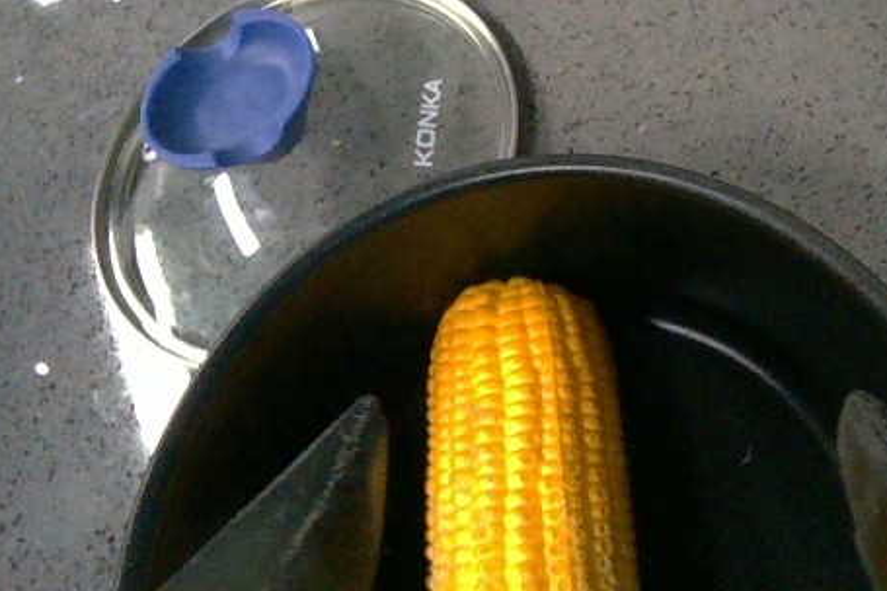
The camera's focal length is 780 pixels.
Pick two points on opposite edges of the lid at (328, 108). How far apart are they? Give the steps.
Actual size ≈ 16.7 cm
Endpoints: (98, 261), (472, 14)
Apparent size = sqrt((472 - 98)^2 + (261 - 14)^2) = 448 px
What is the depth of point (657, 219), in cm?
17.0
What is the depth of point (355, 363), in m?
0.20
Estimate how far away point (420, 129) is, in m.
0.28
